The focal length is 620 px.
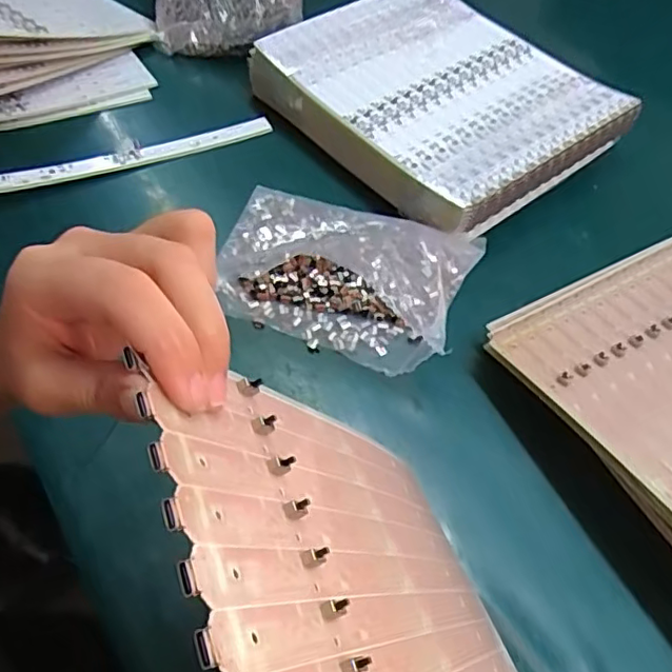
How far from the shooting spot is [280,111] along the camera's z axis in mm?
664

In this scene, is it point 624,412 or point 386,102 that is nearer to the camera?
point 624,412

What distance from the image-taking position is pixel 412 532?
0.323m

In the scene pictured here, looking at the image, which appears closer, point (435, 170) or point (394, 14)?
point (435, 170)

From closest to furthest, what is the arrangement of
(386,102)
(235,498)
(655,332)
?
(235,498)
(655,332)
(386,102)

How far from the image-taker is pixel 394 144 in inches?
22.35

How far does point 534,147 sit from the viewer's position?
57.4cm

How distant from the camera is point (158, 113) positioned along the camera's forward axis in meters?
0.663

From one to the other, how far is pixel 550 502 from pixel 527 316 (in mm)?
142

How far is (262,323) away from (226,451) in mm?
293

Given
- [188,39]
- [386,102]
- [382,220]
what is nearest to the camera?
[382,220]

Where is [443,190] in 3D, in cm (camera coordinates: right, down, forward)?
(8.7, -12.0, 53.2)

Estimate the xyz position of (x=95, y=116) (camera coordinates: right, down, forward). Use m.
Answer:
(-0.254, -0.229, 0.633)

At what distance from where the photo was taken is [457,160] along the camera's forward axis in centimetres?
56.0

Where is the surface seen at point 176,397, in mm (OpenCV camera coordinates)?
(-49, 19, 183)

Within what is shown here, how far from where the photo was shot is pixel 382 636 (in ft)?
0.720

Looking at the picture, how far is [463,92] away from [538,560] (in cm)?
43.7

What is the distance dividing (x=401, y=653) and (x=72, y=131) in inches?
23.64

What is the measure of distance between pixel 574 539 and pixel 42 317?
383 millimetres

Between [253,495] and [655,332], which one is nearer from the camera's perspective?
[253,495]

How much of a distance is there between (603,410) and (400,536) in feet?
0.640

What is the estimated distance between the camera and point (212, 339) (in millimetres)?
194

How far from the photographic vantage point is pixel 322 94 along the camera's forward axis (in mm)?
614
